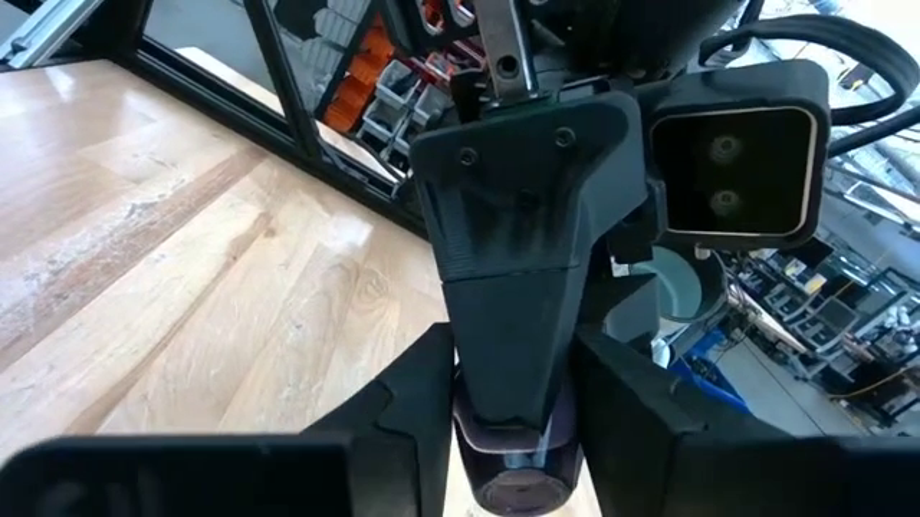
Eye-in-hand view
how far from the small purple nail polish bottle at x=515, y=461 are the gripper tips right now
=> approx. 0.031 m
